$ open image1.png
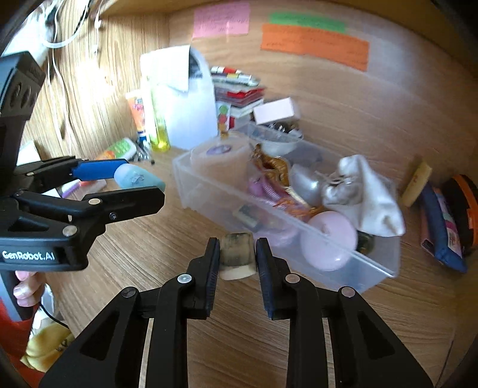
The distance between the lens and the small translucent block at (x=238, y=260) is 10.5 centimetres.
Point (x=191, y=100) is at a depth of 28.2 centimetres.
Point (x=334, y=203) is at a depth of 18.3 centimetres.
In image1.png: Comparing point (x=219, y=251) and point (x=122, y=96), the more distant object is point (x=122, y=96).
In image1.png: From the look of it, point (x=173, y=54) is 19.8 centimetres from the camera.
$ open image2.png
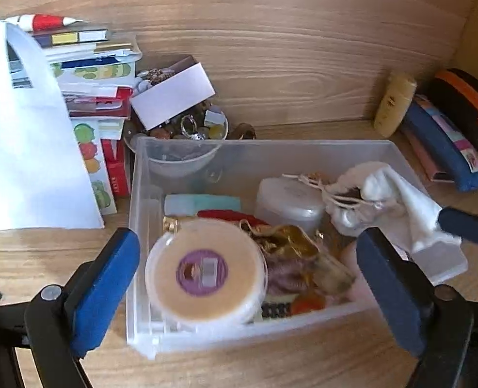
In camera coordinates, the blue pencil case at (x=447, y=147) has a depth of 32.9 centimetres.
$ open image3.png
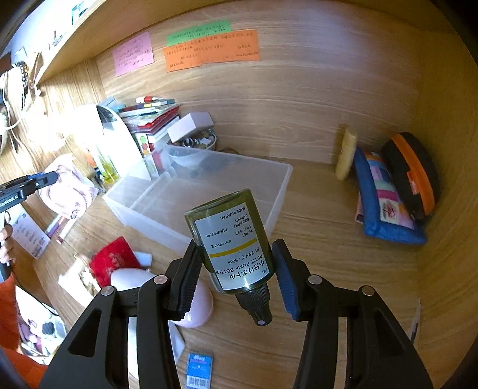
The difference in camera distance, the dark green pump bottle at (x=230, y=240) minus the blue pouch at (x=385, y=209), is -9.9 centimetres.
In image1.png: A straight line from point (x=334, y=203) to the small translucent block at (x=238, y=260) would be 13.6 centimetres long.
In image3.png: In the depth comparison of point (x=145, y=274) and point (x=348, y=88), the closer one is point (x=145, y=274).
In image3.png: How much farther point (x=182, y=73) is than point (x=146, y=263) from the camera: 8.3 centimetres.
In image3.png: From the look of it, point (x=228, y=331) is 17.1 centimetres from the camera.
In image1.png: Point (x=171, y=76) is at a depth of 23.2 centimetres.
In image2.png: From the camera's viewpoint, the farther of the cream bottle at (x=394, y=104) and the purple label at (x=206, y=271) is the cream bottle.
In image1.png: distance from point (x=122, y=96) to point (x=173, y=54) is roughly 20.2 centimetres
